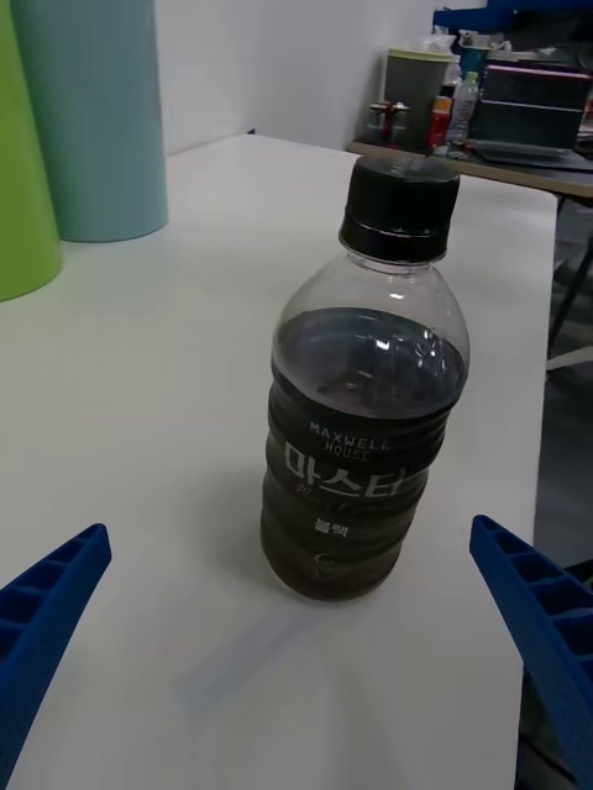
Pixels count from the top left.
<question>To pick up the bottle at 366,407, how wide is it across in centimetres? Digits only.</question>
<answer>6.4</answer>
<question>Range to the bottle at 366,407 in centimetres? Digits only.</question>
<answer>14.9</answer>
